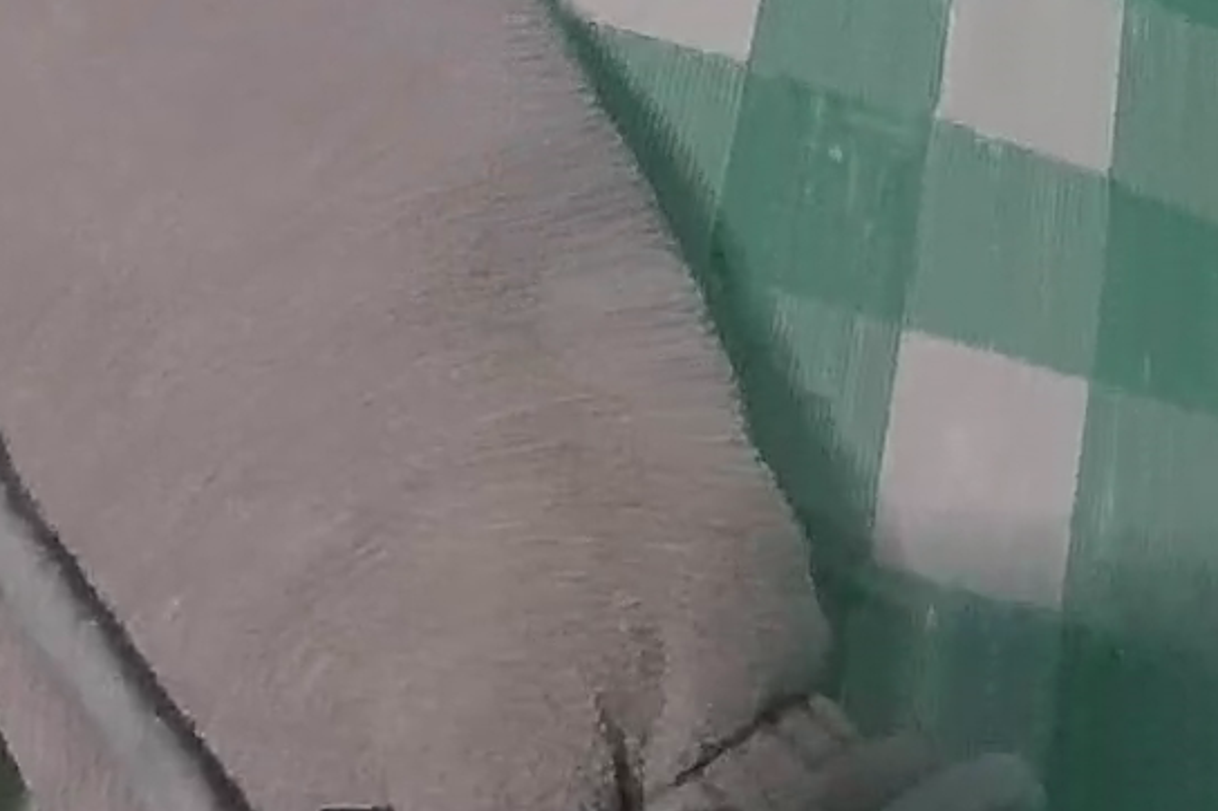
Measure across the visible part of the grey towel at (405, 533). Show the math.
Actual span ≈ 8.4 cm
Edge pixels: (2, 732), (728, 376)
Span in pixels = √((728 − 2)² + (732 − 376)²) = 809 px
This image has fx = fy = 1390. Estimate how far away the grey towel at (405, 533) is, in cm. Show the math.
Depth = focal length × actual span ÷ span in pixels = 1390 × 8.4 ÷ 809 = 14.4 cm
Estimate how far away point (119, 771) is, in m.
0.134
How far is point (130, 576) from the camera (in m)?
0.136
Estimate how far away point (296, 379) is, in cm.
13.5
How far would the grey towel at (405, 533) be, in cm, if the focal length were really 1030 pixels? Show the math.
Depth = focal length × actual span ÷ span in pixels = 1030 × 8.4 ÷ 809 = 10.7 cm
